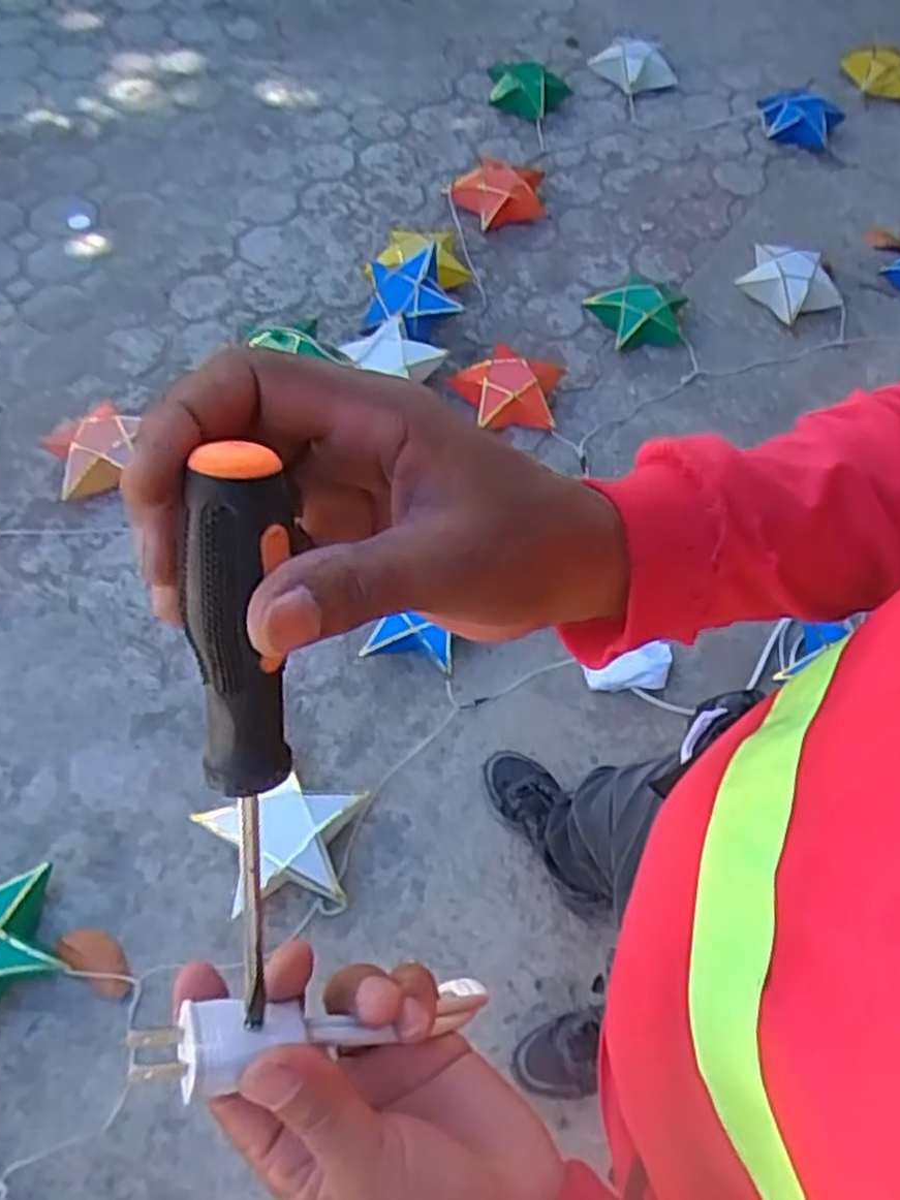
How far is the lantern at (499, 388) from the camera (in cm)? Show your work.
Endpoints: (449, 379), (560, 379)
Actual size ≈ 24.9 cm
Size in pixels = 560 − 449 = 111 px
Focal length ≈ 830 px
Distance = focal length × actual size ÷ size in pixels = 830 × 24.9 ÷ 111 = 186.2 cm
